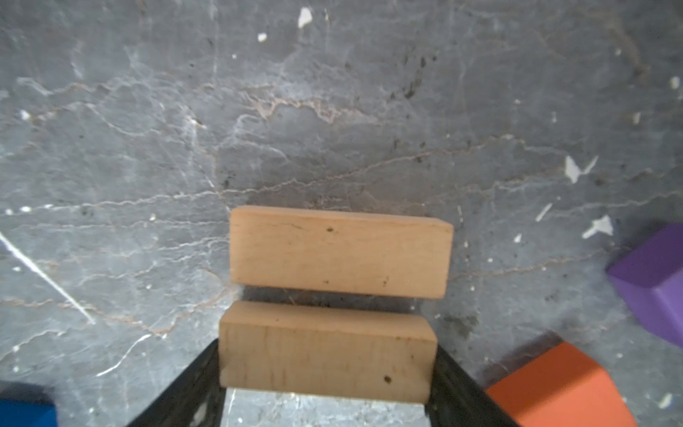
Give me the in-plane correction for aiming the gripper at the orange-red slab at (561, 388). Use cm.
=> right 8.6 cm, then down 0.4 cm
camera to the orange-red slab at (561, 388) distance pls
Use cm.
=> 8.6 cm
